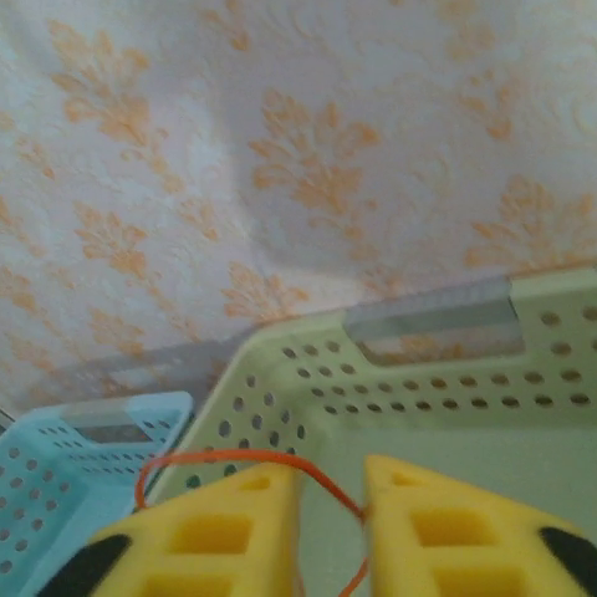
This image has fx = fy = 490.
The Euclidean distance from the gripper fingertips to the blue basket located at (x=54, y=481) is 0.359m.
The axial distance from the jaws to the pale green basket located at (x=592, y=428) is 0.094m.
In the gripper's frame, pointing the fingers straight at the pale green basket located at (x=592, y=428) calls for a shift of 0.114m to the right and 0.071m down.
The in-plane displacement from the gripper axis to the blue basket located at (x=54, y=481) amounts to 0.208m to the left and 0.215m down.
